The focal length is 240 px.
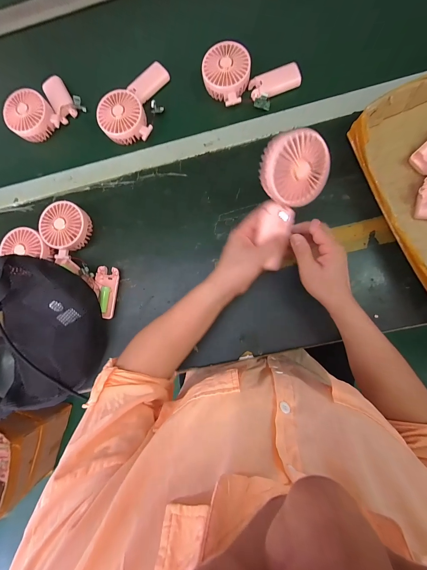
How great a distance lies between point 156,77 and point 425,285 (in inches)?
23.88

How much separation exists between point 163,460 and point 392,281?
43.1cm

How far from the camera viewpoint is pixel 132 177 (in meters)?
0.478

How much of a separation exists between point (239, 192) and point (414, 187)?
29.0 centimetres

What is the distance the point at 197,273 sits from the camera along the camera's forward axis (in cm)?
45.2

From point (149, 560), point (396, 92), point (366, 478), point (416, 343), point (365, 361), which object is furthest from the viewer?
point (416, 343)

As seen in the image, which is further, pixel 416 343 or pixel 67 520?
pixel 416 343

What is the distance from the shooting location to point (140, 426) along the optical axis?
0.279 m

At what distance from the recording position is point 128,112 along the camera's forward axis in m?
0.446

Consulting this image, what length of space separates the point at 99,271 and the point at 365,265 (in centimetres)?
48.5

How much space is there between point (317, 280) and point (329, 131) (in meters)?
0.293

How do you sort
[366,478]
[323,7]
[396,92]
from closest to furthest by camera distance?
[366,478] → [396,92] → [323,7]

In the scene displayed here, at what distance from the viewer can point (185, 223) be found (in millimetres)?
465

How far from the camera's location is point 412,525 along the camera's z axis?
18.0 cm

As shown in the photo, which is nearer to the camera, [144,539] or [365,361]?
[144,539]

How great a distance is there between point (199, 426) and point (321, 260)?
26.0 cm

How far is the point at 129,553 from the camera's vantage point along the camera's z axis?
0.550 feet

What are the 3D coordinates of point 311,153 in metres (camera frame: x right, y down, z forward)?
(0.124, -0.166, 0.306)

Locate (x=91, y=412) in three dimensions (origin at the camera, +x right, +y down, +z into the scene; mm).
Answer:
(-146, 153, 289)

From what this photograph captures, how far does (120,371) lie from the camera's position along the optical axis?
0.333 m

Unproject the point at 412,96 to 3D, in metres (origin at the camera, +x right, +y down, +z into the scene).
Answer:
(0.329, -0.311, 0.400)

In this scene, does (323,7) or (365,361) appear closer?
(365,361)

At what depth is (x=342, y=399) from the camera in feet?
0.873
